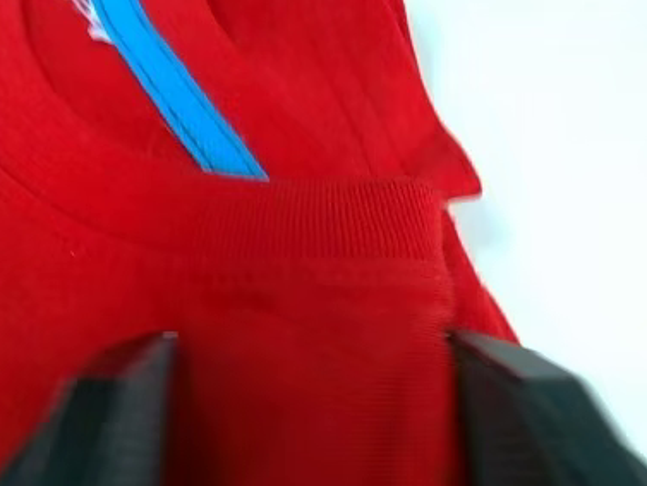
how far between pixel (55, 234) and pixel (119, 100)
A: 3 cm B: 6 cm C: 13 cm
A
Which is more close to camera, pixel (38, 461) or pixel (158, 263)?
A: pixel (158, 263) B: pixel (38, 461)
B
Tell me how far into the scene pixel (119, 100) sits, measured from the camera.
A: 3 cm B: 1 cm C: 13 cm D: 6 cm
C
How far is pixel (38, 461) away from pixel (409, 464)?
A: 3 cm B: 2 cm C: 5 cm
C
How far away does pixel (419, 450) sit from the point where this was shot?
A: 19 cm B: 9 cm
B
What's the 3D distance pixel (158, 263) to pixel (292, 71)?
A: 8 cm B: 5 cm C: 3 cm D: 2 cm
B
